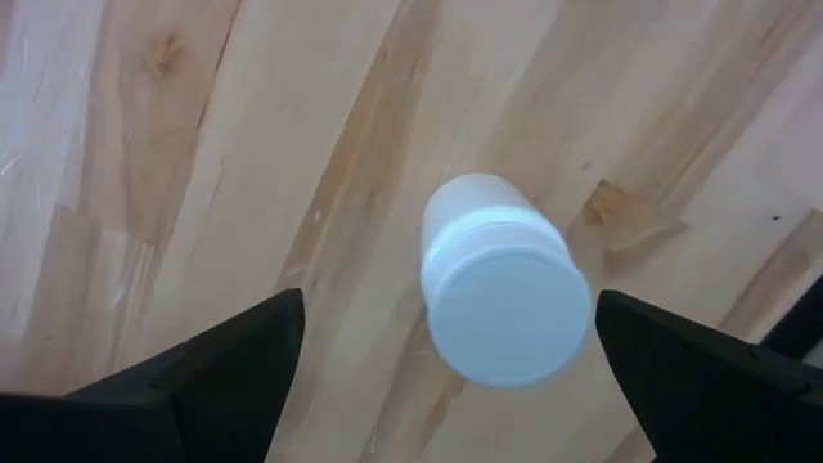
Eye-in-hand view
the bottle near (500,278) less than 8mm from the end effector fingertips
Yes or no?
No

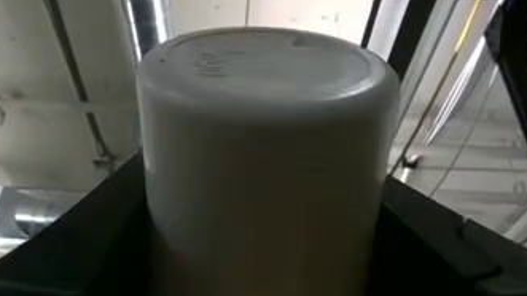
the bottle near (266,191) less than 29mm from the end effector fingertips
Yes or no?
No

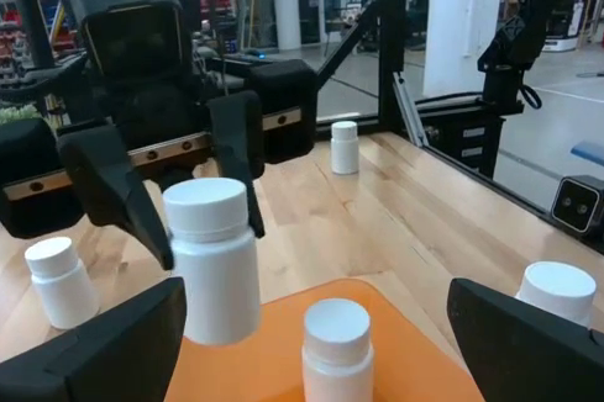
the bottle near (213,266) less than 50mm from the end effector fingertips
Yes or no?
No

